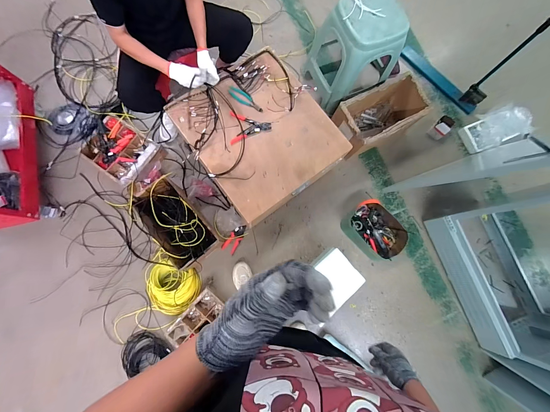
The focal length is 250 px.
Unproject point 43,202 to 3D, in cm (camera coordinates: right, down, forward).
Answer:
(-117.0, -1.6, 125.1)

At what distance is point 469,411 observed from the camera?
129.5 cm

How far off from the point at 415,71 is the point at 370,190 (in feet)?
2.771

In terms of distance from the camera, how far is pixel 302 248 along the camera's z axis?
4.456ft

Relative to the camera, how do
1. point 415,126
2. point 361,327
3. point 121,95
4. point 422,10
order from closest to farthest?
point 121,95
point 361,327
point 415,126
point 422,10

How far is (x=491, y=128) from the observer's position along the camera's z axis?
4.776 ft

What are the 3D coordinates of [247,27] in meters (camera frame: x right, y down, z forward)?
(-0.120, -0.776, 1.086)

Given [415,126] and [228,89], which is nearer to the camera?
[228,89]

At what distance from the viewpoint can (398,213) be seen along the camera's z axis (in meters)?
1.437

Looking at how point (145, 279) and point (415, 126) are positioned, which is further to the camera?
point (415, 126)

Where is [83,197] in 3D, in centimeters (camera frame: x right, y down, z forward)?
(-101.8, -4.7, 131.8)

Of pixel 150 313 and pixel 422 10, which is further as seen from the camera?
pixel 422 10

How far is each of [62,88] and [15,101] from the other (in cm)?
27.0

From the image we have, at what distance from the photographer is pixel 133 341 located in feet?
3.916

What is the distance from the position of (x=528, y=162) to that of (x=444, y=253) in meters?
0.684

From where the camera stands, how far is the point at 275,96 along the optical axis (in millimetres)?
1151

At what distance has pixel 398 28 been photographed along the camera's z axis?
1.120 metres

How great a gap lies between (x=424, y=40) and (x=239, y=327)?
229.9 centimetres

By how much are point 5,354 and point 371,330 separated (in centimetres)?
175.7

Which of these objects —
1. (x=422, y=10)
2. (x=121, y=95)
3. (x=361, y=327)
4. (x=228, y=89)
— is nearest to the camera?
(x=121, y=95)

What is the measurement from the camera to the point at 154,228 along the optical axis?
3.653ft

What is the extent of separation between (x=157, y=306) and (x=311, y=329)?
77.8 cm

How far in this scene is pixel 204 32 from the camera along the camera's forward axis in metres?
1.037
